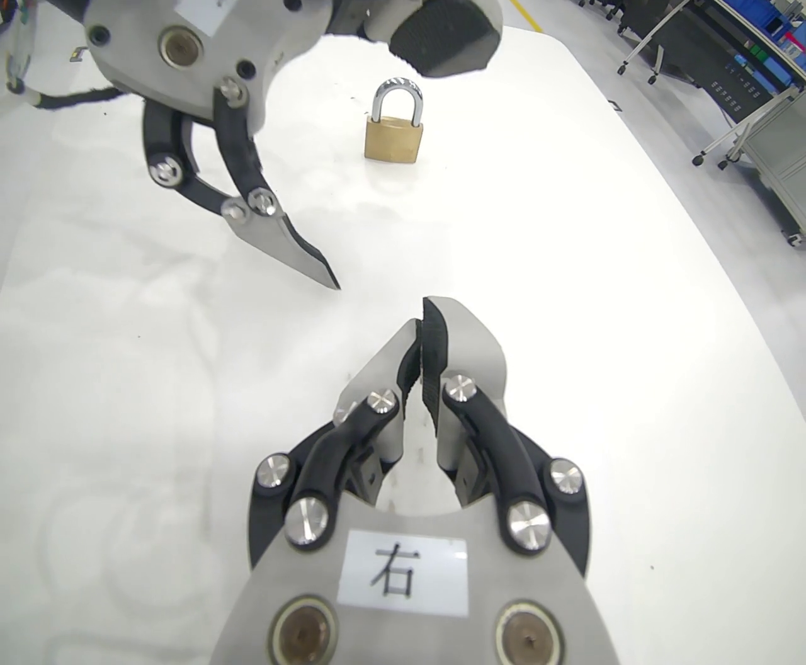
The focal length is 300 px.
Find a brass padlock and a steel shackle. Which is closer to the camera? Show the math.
Brass padlock: at (393, 139), depth ≈ 24.0 cm
Steel shackle: at (395, 84), depth ≈ 20.5 cm
Comparison: 20.5 < 24.0
Answer: steel shackle
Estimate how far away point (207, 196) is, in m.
0.11
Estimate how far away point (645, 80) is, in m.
2.46
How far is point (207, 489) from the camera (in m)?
0.14
